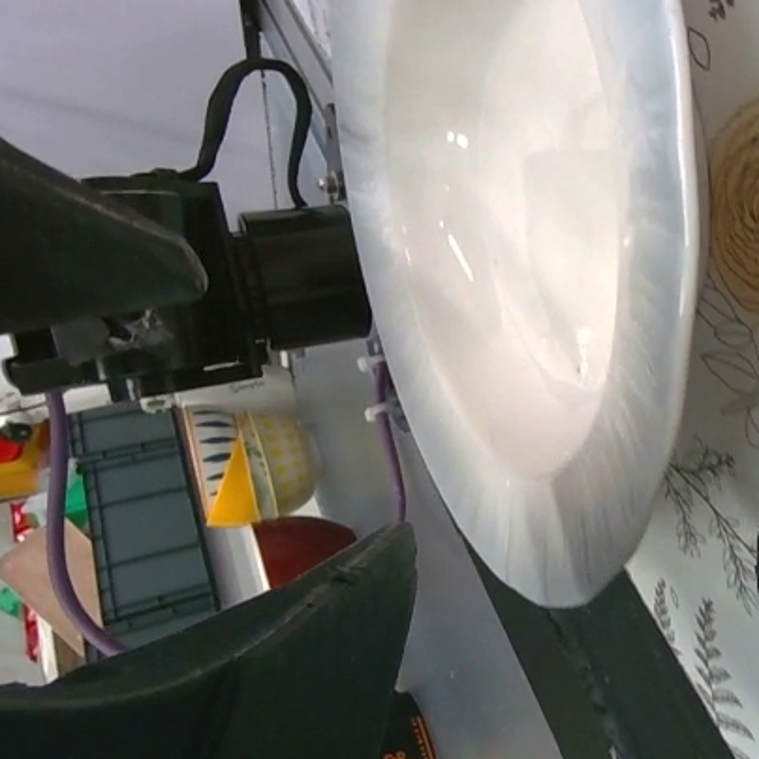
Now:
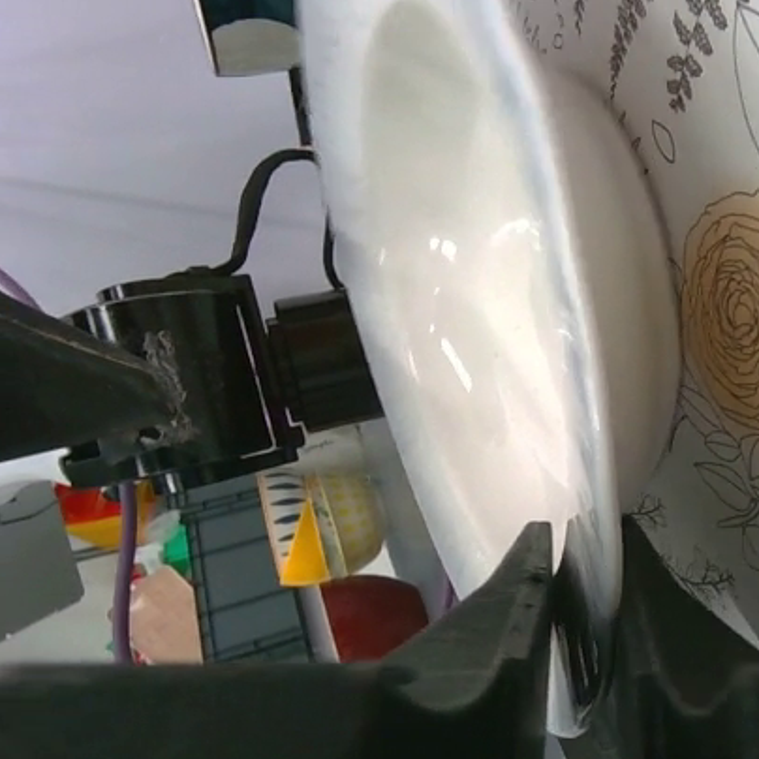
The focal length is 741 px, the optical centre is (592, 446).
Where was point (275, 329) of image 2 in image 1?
[242, 242]
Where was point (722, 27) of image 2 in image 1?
out of view
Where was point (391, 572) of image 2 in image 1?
[324, 514]
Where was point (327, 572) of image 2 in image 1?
[258, 513]
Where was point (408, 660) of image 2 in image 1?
on the gripper
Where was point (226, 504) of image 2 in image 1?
[129, 454]
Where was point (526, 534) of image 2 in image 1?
moved
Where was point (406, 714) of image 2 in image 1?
on the gripper
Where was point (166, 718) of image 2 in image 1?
on the gripper
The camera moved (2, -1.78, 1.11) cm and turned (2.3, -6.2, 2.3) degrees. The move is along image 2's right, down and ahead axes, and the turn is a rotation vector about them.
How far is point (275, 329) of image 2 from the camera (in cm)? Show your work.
Match in image 1: (242, 242)
Lens distortion: small
With the camera's turn undone = (242, 242) rotated by (-2.3, 6.2, -2.3) degrees = (332, 294)
Parallax in x = 332 - 275 = 57 px
Pixels from centre = 332 - 592 = -260 px
Depth = (focal length × move right - pixels from centre × move ahead) / parallax = (741 × 2 - (-260) × 1.11) / 57 = (1482 - (-288.6)) / 57 = 1770.6 / 57 = 31.1 cm
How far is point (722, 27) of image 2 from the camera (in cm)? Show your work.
Match in image 1: out of view, so can't triangulate
Depth by eye ≈ 10.7 cm
